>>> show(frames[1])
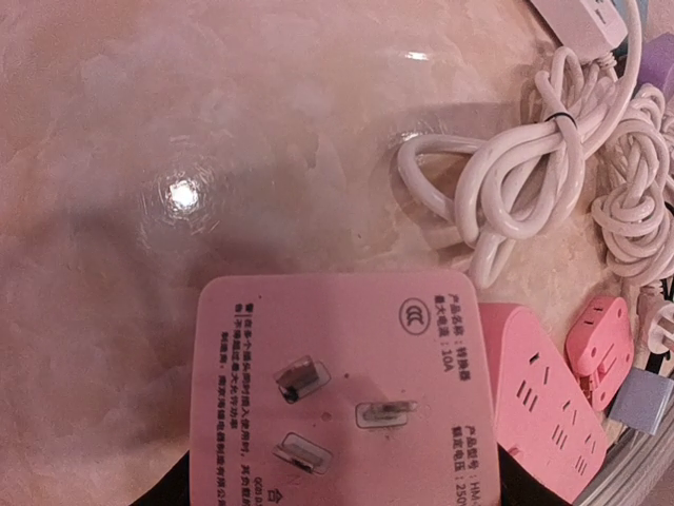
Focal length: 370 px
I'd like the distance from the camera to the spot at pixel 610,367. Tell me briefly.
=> It's about 183mm away.
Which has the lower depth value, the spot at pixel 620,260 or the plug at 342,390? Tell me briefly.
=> The plug at 342,390 is in front.
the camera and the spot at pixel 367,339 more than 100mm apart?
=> Nope.
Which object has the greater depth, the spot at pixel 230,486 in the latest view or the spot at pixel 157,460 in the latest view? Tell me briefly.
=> The spot at pixel 157,460 in the latest view is further away.
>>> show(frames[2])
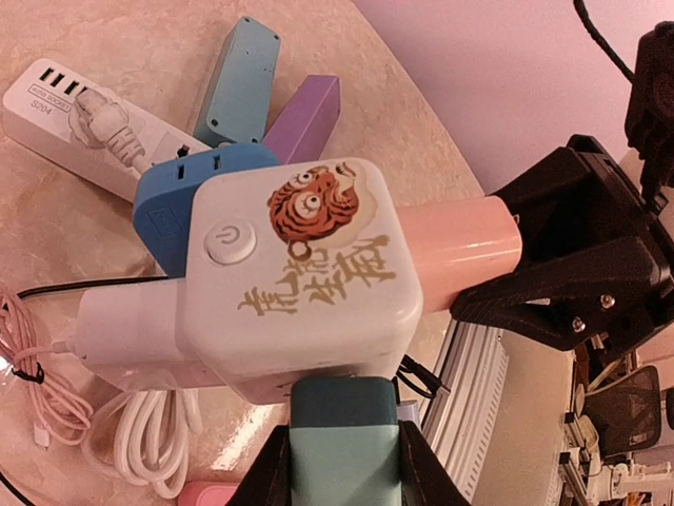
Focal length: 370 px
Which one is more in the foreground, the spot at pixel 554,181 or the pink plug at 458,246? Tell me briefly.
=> Closer: the pink plug at 458,246
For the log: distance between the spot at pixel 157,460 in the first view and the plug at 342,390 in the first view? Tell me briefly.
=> I get 100mm.
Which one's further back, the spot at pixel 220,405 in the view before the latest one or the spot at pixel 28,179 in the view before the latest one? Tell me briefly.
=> The spot at pixel 28,179 in the view before the latest one, it's more distant.
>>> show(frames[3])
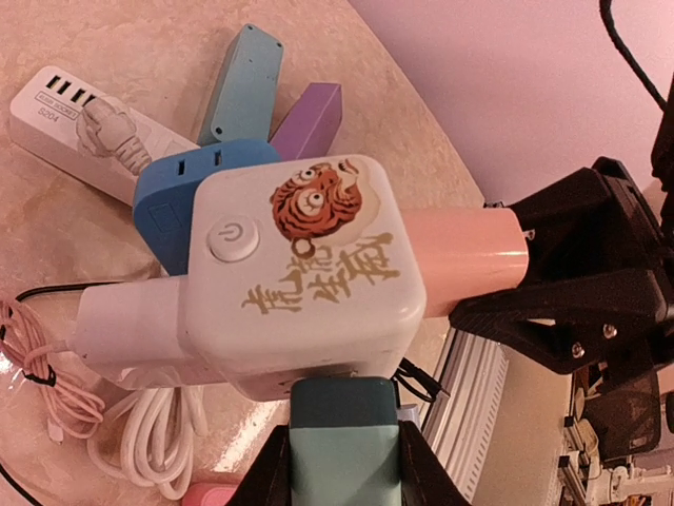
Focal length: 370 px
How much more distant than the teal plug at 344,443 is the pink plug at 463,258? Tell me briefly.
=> Roughly 31mm farther from the camera.
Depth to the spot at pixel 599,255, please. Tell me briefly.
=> That's 132mm.
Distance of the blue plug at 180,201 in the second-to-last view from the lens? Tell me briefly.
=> It's roughly 113mm from the lens.
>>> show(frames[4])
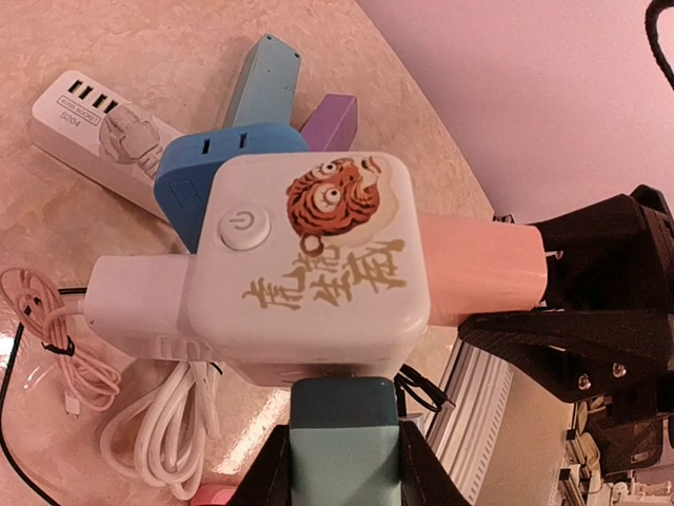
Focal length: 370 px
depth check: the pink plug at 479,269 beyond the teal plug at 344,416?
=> Yep.
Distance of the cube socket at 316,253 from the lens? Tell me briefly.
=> 85mm or so.
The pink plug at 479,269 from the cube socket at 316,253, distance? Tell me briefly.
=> About 49mm, straight-line.
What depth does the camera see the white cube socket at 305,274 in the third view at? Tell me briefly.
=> Roughly 85mm.
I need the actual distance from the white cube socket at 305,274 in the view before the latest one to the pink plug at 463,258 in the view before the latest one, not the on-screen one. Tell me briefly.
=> Close to 51mm.
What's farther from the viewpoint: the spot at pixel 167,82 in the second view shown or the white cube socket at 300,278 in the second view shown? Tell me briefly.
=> The spot at pixel 167,82 in the second view shown is deeper.
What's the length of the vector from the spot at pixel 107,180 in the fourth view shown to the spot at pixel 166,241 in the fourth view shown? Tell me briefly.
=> I'd say 60mm.
